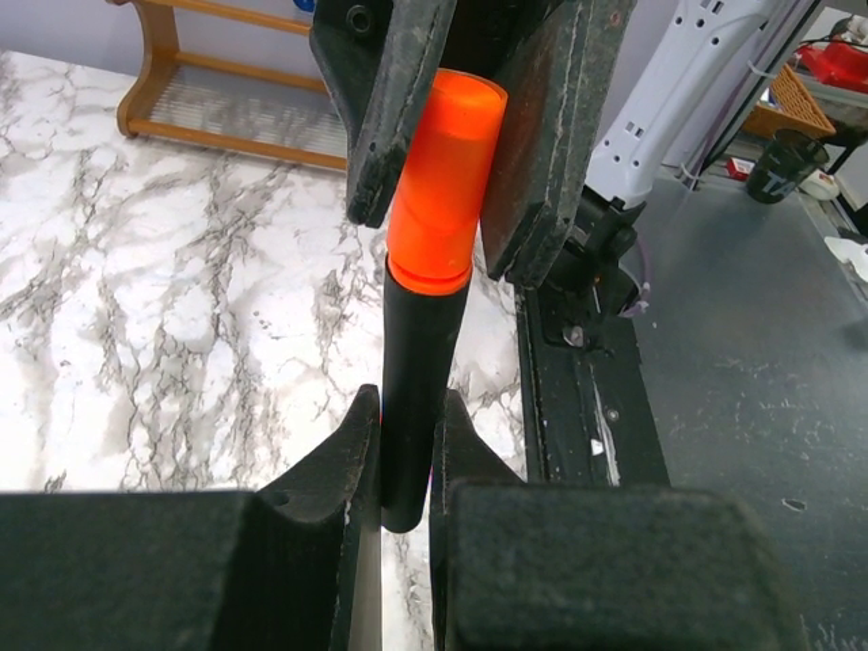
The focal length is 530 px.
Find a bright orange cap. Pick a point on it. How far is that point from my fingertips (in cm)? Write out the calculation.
Where the fingertips would meet: pixel (414, 399), depth ≈ 14.9 cm
Bright orange cap: pixel (444, 179), depth ≈ 8.5 cm
Ahead = object depth - fingertip depth = 8.5 - 14.9 = -6.4 cm
Right of the fingertips ≈ 0.8 cm
Down from the fingertips ≈ -4.3 cm
Distance = √(ahead² + right² + down²) = √((-6.4)² + 0.8² + (-4.3)²) = 7.8 cm
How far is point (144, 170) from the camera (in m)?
0.620
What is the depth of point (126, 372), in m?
0.465
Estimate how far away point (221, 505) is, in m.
0.035
